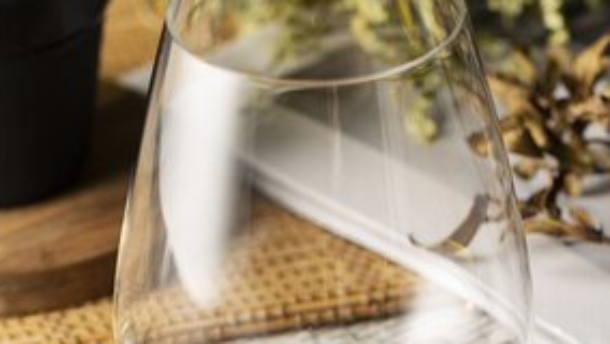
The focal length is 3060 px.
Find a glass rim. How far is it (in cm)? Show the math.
Pixel: (325, 80)
Opposite edges: (164, 16), (467, 18)
Size in pixels = sqrt((467 - 164)^2 + (18 - 16)^2) = 303 px
Actual size: about 6.3 cm
Depth = focal length * actual size / size in pixels = 3060 * 6.3 / 303 = 63.6 cm
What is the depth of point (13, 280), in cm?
76.4
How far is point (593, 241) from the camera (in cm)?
75.1
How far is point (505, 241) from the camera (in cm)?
65.2
